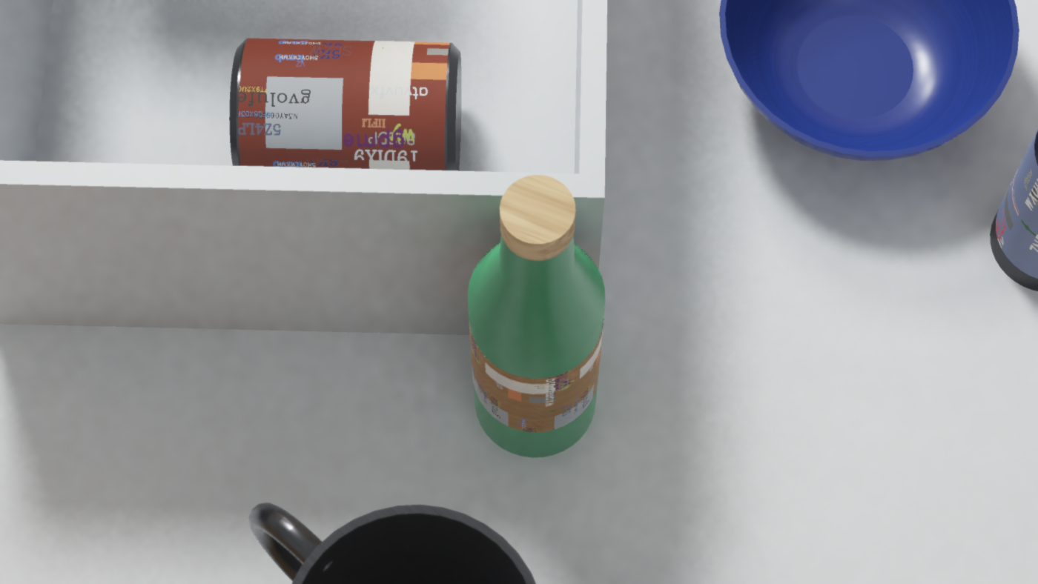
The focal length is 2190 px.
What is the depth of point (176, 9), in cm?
115.9
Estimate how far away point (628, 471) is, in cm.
106.6
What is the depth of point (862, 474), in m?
1.065
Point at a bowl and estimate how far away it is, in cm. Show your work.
Pixel: (871, 69)
Edge pixels: (737, 80), (1007, 80)
Apparent size = 1007 - 737 = 270 px
Actual size ~ 13.4 cm
Depth = focal length * actual size / apparent size = 2190 * 13.4 / 270 = 108.7 cm
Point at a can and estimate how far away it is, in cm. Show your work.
Pixel: (345, 104)
Edge pixels: (230, 101), (460, 106)
Apparent size = sqrt((460 - 230)**2 + (106 - 101)**2) = 230 px
Actual size ~ 11.1 cm
Depth = focal length * actual size / apparent size = 2190 * 11.1 / 230 = 105.7 cm
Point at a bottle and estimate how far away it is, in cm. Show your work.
Pixel: (536, 324)
Edge pixels: (468, 316), (603, 316)
Apparent size = 603 - 468 = 135 px
Actual size ~ 5.8 cm
Depth = focal length * actual size / apparent size = 2190 * 5.8 / 135 = 94.1 cm
